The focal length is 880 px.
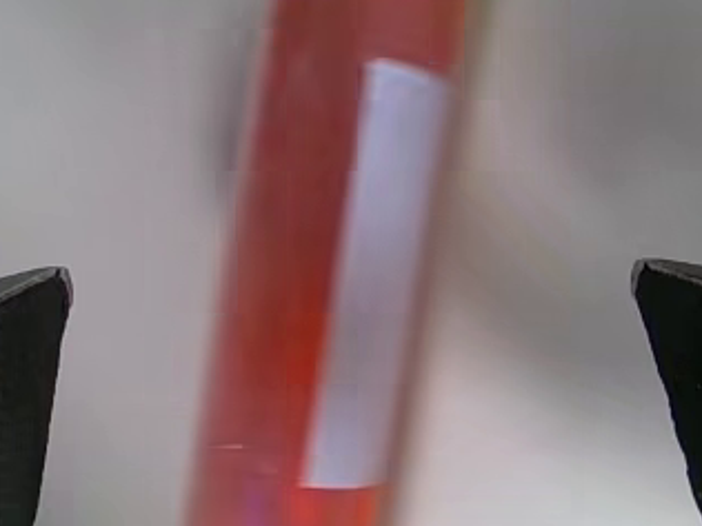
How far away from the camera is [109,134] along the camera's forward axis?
148 millimetres

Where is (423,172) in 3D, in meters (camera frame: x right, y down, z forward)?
(0.010, -0.013, 0.122)

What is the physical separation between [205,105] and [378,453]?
6.4 centimetres

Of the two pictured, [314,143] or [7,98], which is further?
[7,98]

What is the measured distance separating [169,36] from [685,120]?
8.2 centimetres

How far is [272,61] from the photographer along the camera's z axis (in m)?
0.121

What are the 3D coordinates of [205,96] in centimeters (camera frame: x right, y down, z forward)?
(-2.4, -2.8, 14.5)

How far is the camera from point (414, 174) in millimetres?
121

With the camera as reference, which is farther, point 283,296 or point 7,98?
point 7,98

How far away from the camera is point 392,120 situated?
0.386 ft

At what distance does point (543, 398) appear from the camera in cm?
13.2

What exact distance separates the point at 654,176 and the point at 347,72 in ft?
0.156

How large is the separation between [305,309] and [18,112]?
72 mm

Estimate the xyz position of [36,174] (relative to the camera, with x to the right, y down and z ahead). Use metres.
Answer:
(-0.055, -0.016, 0.151)

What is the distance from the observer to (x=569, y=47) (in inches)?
5.27

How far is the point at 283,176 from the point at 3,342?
0.162ft

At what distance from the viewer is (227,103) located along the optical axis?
144 mm

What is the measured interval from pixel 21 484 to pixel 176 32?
0.287 feet

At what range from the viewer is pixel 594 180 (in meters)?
0.132

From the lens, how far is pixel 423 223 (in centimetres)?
12.4
